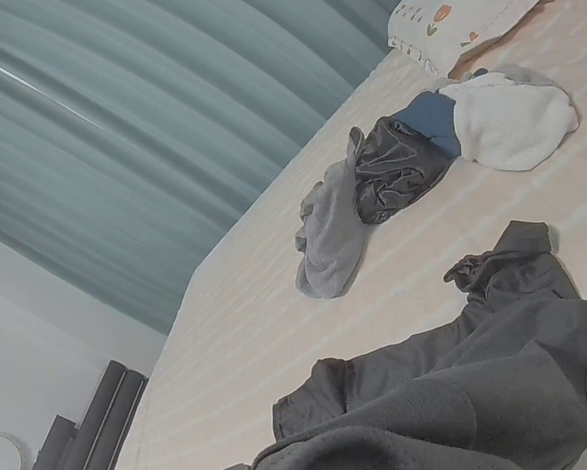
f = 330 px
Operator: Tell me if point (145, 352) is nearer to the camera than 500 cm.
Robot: yes
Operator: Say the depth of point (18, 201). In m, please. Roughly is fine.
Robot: 2.03 m
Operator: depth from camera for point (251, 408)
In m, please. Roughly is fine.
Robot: 0.54 m
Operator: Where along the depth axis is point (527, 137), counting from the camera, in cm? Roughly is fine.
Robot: 35 cm
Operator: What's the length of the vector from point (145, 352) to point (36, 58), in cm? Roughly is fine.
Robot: 247 cm
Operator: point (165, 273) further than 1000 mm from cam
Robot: yes
